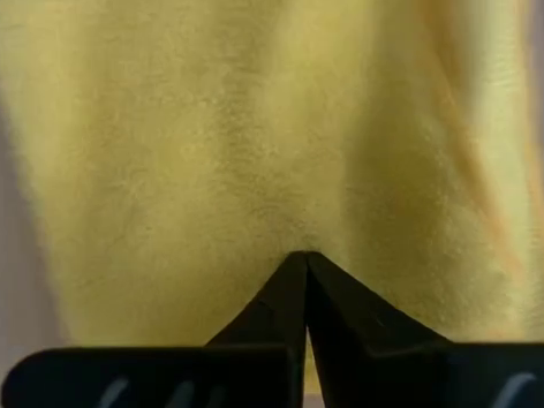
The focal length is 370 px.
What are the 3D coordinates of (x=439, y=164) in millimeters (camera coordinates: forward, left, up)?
(101, -46, 11)

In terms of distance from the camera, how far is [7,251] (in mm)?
113

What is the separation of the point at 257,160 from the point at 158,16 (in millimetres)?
48

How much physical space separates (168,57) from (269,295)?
72mm

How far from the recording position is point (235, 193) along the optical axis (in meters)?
0.107

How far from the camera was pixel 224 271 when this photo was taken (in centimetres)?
10.8

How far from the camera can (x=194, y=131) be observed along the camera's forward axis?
0.346ft

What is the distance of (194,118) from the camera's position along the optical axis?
105 millimetres

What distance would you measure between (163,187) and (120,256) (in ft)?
0.080

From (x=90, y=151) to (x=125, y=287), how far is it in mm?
41

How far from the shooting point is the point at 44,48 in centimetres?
10.6

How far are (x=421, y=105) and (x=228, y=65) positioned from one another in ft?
0.177

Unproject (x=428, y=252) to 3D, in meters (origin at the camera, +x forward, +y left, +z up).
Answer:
(0.103, -0.043, -0.014)

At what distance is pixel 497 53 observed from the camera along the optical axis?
0.096m

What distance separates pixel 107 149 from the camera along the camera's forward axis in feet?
0.350

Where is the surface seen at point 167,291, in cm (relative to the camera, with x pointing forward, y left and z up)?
(10.9, 3.1, -2.6)

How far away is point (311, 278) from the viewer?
0.285 feet

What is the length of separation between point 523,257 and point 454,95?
0.156 feet
